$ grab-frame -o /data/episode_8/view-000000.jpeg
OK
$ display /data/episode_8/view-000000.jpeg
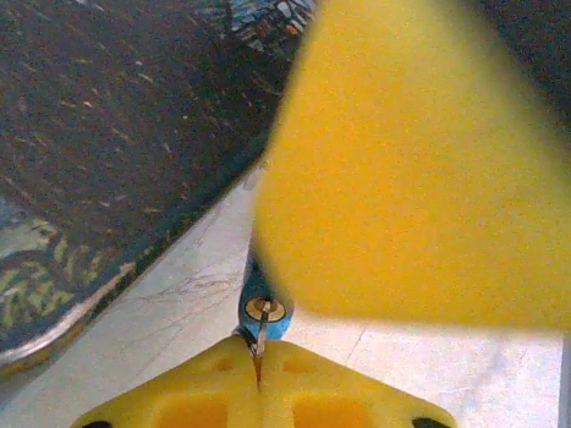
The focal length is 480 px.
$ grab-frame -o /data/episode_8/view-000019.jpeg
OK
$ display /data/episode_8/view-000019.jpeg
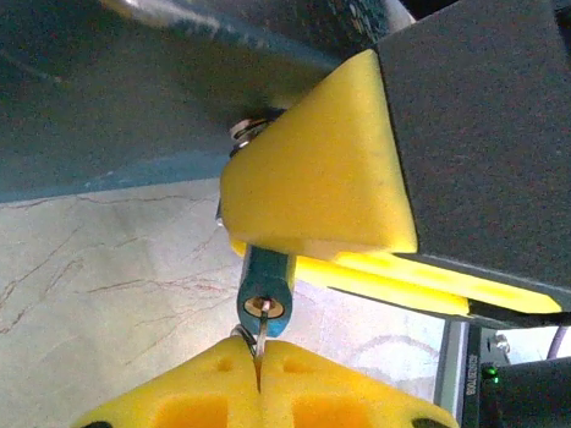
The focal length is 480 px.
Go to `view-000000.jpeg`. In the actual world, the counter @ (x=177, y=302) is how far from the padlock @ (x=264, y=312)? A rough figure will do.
5 cm.
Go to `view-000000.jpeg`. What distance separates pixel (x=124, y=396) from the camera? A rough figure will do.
7 cm.
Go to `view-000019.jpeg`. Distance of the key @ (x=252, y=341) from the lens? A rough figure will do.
9 cm.
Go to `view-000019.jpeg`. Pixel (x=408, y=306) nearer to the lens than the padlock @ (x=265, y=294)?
No.
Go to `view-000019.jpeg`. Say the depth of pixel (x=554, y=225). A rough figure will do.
7 cm.
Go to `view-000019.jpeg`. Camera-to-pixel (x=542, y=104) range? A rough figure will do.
8 cm.
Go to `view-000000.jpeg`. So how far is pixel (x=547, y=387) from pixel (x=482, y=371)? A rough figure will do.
4 cm.
